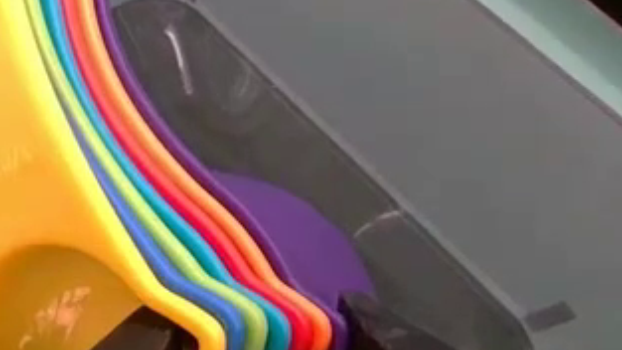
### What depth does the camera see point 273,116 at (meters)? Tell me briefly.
Point 273,116 lies at roughly 0.198m from the camera.

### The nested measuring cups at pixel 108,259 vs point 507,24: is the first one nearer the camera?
Yes.

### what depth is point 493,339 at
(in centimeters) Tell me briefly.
Point 493,339 lies at roughly 18.0cm from the camera.

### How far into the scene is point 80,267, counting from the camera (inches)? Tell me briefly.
The range from the camera to point 80,267 is 3.7in.

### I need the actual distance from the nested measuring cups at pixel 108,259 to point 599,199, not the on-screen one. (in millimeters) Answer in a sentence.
The actual distance between the nested measuring cups at pixel 108,259 and point 599,199 is close to 155mm.

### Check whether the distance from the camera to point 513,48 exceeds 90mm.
Yes.

